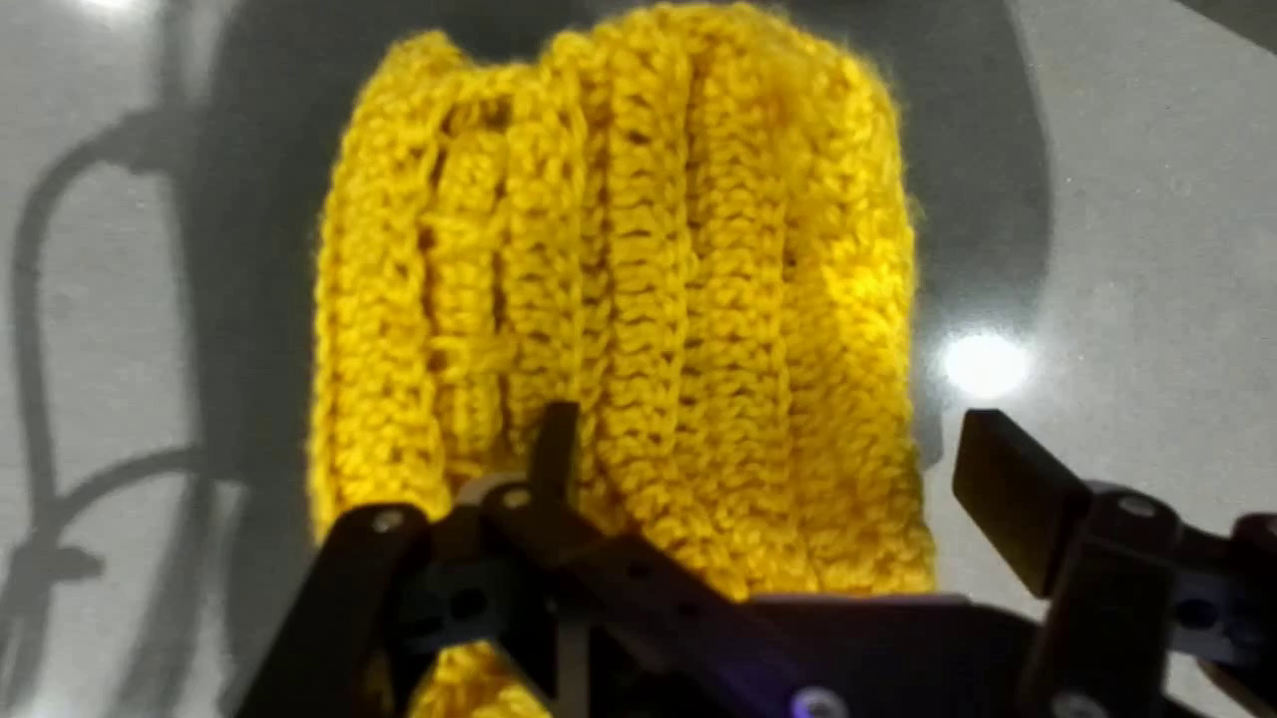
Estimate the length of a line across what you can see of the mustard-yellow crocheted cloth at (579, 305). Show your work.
True span ≈ 13.1 cm
Endpoints: (314, 315), (913, 294)
Span in the image = √((913 − 314)² + (315 − 294)²) = 599 px
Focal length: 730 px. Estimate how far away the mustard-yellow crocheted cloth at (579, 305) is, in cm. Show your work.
Distance = focal length × true span / span in the image = 730 × 13.1 / 599 = 16.0 cm
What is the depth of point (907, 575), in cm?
15.5
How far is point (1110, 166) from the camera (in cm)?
22.5
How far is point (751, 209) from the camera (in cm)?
16.3
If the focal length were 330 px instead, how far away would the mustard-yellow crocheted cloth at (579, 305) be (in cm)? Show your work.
Distance = focal length × true span / span in the image = 330 × 13.1 / 599 = 7.2 cm
